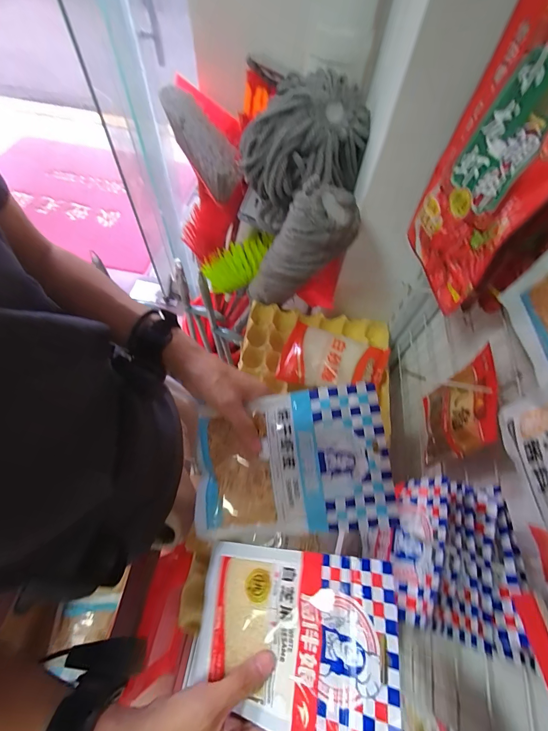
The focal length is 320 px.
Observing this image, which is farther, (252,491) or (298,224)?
(298,224)

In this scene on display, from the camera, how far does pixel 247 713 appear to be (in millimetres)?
272

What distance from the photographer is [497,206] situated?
1.004 feet

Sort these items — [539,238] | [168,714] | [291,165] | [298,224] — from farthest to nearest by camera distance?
[291,165], [298,224], [539,238], [168,714]

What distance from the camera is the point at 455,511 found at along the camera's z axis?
0.308 metres

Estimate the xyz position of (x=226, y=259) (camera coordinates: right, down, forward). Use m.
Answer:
(-0.106, -0.237, 0.715)

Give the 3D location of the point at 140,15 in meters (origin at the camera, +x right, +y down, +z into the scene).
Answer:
(-0.582, -1.529, 1.402)

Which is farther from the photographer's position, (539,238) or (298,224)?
(298,224)

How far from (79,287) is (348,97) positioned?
1.671ft

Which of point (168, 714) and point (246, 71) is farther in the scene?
point (246, 71)

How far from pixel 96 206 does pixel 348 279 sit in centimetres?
208.8

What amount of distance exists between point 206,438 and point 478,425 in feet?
1.053

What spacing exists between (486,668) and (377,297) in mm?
569

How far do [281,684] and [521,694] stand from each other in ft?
0.805

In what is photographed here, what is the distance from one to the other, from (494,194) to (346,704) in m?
0.454

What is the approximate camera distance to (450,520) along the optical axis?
0.310 m

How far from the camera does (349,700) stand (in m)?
0.244

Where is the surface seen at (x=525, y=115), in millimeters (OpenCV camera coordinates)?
(225, -224, 287)

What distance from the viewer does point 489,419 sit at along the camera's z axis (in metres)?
0.360

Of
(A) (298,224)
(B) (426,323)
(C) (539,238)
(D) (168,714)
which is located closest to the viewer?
(D) (168,714)

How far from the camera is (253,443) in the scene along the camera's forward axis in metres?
0.344

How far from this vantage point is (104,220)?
2024mm

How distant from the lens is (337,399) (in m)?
0.354
